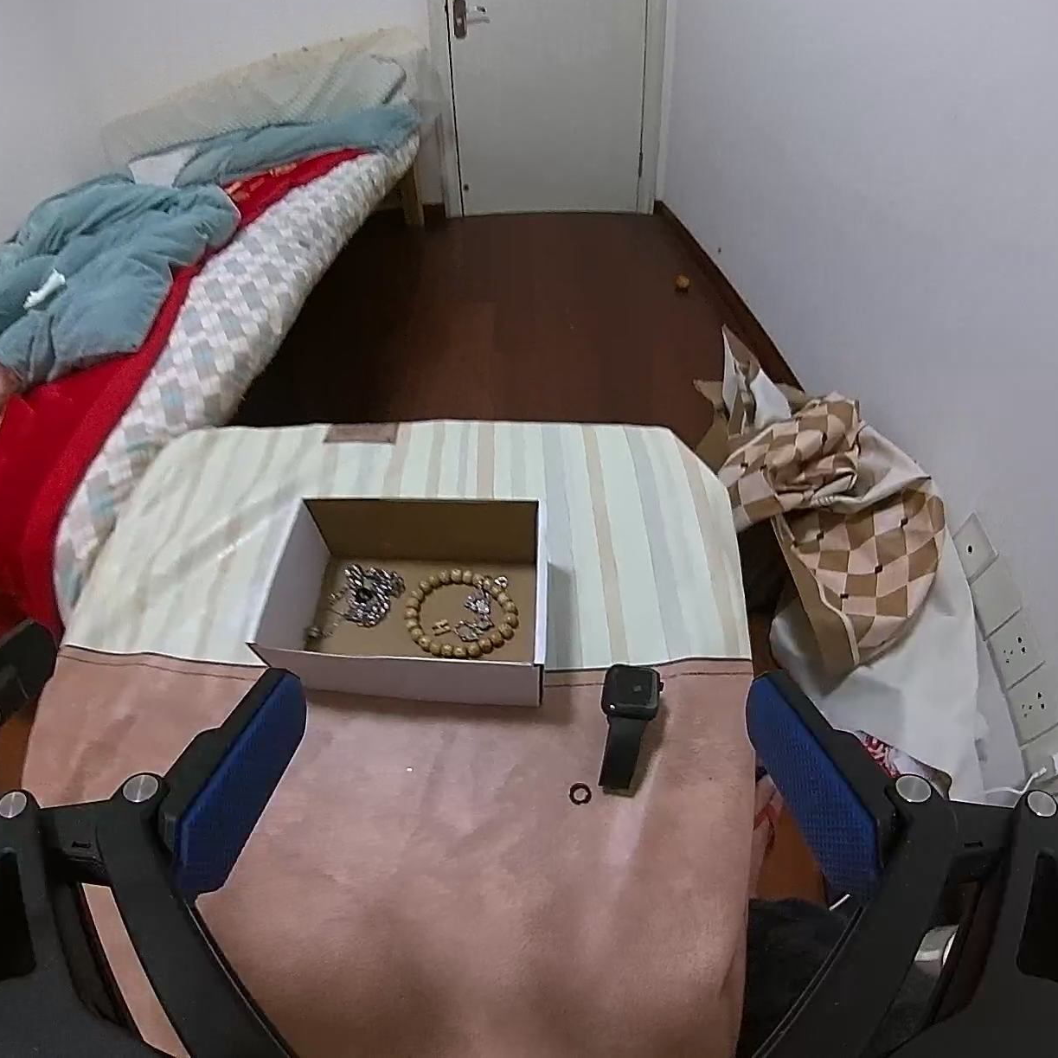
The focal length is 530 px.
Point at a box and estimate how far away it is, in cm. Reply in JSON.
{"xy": [415, 540], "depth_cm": 39.5}
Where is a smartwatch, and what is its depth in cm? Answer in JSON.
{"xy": [631, 692], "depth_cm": 29.7}
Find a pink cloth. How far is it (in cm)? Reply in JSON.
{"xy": [420, 892], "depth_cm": 26.0}
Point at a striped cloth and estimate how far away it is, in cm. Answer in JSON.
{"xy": [641, 540], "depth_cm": 42.1}
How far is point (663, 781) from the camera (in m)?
0.302
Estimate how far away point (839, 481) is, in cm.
68.9
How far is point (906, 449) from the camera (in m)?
0.774
